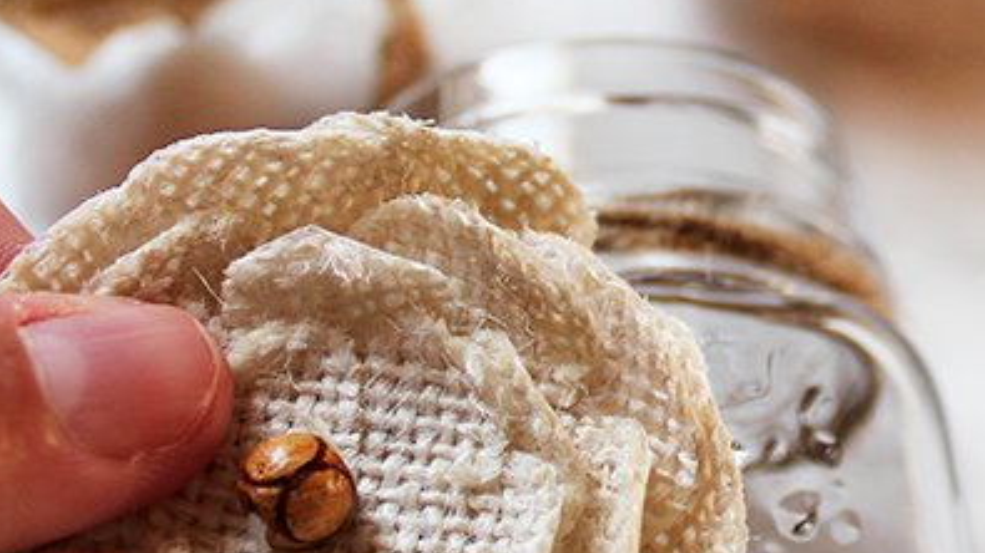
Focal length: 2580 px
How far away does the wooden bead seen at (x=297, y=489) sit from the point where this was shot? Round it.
9 inches
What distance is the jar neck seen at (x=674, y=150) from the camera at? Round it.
12 inches
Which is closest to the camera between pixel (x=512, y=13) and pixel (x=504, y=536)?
pixel (x=504, y=536)
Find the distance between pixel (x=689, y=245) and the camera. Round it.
11 inches
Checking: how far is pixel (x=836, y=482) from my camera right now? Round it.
11 inches
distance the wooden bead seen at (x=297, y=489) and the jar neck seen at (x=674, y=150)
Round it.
4 inches
